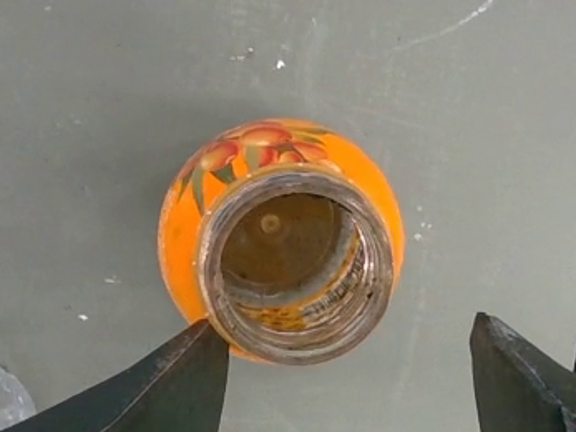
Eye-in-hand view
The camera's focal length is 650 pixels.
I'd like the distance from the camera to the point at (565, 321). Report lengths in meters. Approx. 0.251 meters
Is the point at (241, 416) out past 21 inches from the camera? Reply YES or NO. NO
